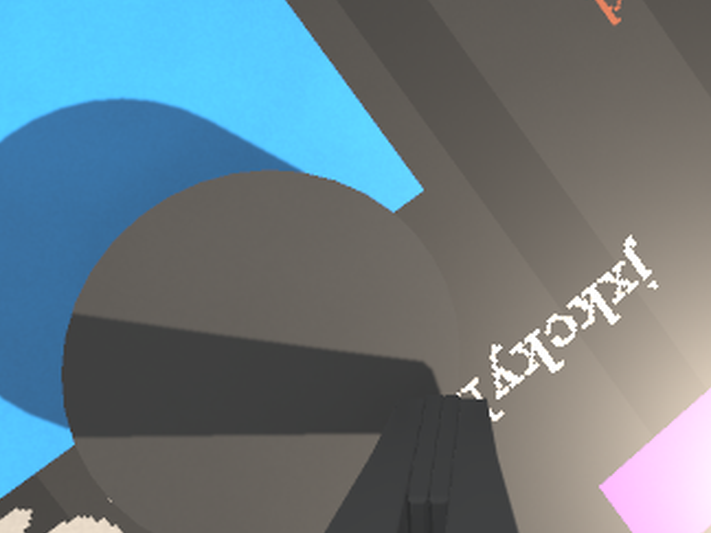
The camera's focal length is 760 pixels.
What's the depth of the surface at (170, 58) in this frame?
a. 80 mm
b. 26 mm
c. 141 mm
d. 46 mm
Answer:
c
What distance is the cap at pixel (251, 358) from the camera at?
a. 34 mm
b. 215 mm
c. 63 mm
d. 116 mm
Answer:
d
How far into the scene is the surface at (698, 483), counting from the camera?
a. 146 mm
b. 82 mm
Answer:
a
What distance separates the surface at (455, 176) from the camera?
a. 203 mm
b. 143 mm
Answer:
b
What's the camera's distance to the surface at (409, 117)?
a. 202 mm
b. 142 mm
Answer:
b
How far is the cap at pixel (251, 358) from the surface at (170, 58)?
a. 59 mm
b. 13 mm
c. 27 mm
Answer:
a
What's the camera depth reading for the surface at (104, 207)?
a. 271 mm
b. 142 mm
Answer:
b
